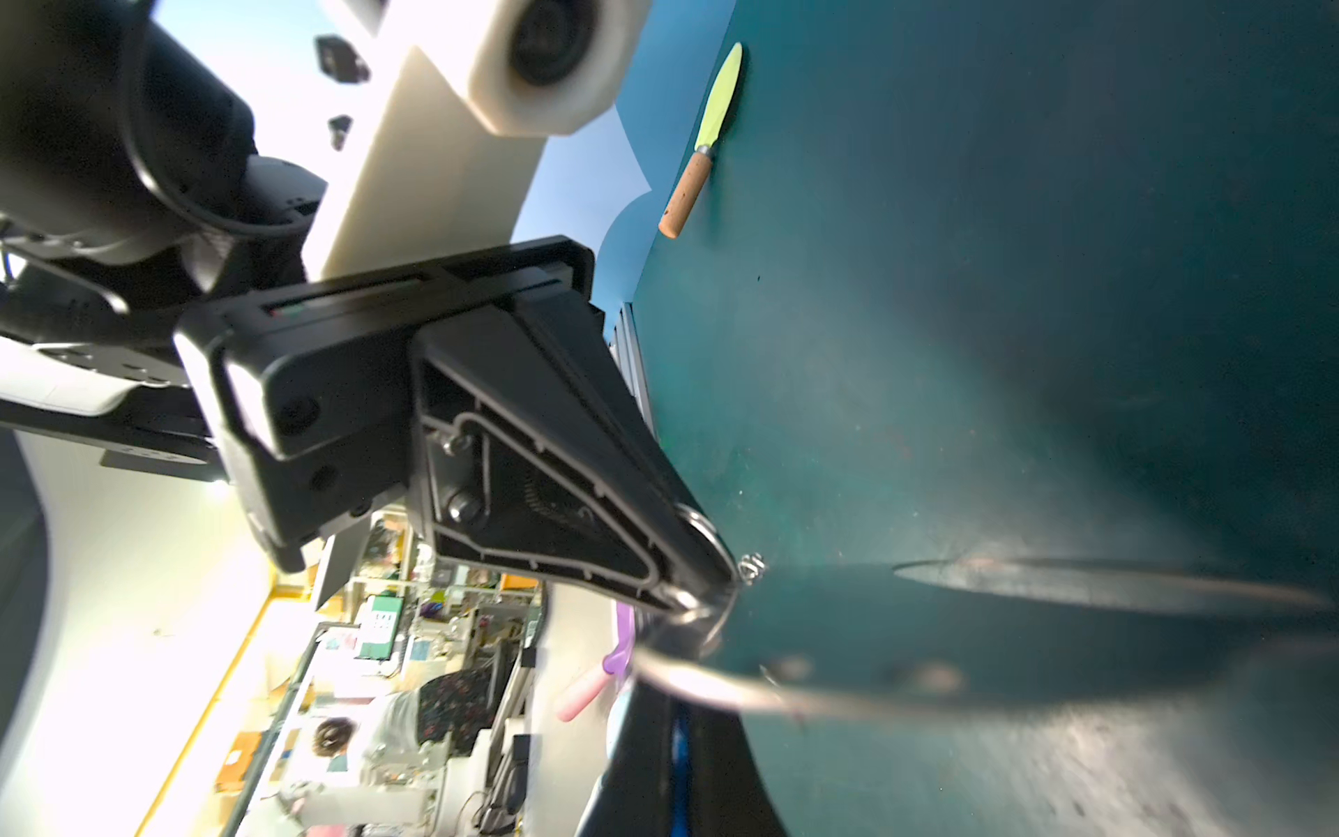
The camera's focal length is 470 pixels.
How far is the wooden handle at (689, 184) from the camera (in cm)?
44.9
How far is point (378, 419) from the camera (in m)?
0.101
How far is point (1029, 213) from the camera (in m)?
0.157
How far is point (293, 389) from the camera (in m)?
0.085
